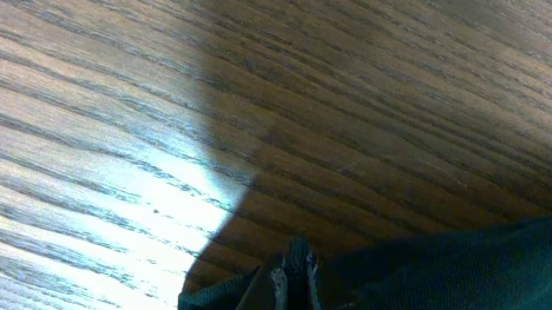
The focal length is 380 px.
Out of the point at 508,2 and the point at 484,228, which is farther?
the point at 484,228

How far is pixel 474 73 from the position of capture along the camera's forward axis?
13.0cm

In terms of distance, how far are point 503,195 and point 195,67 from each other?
12.3 cm

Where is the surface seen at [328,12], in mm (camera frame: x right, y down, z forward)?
(17, -47, 123)

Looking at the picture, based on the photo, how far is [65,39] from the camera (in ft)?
0.403

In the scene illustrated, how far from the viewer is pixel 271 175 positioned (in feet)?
0.449

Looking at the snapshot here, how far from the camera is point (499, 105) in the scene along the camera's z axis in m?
0.134

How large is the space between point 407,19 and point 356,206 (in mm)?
69

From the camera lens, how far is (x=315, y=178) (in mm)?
138

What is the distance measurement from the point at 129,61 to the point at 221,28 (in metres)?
0.032

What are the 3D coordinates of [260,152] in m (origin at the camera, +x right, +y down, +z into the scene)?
(-0.005, -0.001, 0.135)

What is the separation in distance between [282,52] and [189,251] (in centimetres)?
7.9

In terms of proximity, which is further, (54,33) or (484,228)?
(484,228)

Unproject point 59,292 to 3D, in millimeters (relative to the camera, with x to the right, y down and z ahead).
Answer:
(-78, 50, 145)

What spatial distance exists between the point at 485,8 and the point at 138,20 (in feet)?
0.380

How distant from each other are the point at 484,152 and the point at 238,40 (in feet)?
0.321

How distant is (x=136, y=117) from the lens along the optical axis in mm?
130

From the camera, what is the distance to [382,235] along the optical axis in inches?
5.69

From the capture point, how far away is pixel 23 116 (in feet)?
0.421

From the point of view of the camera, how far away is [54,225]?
139 mm
